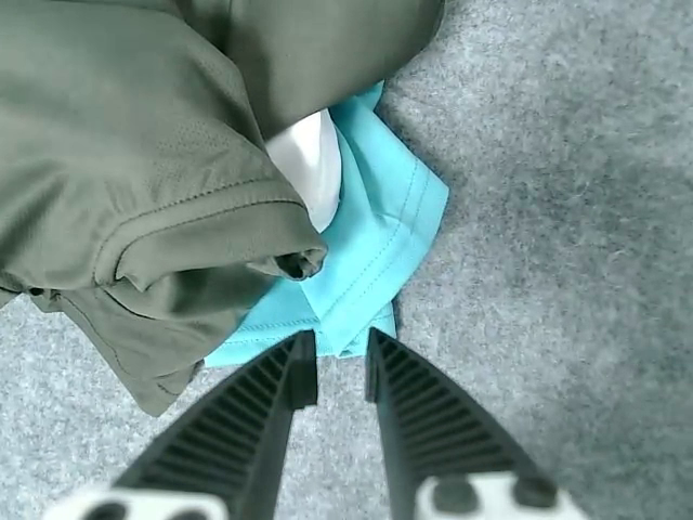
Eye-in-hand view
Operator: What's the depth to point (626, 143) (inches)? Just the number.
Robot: 8.7
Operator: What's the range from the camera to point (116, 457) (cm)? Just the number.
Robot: 26.8
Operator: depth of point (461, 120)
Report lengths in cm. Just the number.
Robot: 23.4
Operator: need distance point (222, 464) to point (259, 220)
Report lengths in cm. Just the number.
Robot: 8.6
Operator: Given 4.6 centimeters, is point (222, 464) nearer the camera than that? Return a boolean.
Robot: False
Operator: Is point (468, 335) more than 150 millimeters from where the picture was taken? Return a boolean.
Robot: True
